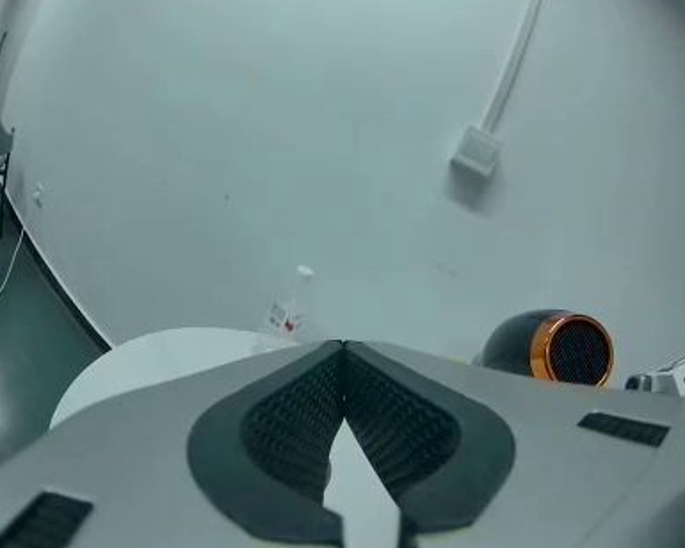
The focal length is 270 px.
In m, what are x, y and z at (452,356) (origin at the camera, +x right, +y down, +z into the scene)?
(0.278, 0.221, 0.671)

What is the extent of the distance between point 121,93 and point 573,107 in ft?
4.557

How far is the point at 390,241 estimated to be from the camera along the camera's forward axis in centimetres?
61.2

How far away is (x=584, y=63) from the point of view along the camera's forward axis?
38.1cm

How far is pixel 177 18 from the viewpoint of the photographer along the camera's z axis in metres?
0.535

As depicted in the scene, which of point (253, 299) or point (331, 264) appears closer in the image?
point (331, 264)

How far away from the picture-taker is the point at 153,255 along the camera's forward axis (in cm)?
77.9

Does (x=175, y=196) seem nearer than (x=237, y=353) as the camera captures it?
No

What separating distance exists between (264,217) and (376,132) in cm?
34.9

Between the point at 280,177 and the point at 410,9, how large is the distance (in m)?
0.533

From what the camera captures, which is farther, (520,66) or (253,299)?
(253,299)

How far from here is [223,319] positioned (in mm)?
777

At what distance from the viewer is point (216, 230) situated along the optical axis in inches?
27.50

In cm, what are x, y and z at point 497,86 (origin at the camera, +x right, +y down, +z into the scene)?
(35.7, -40.9, 45.5)

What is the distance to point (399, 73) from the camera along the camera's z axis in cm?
49.0

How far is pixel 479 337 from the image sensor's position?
0.643m

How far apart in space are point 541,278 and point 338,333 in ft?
1.716

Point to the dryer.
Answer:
[552,346]
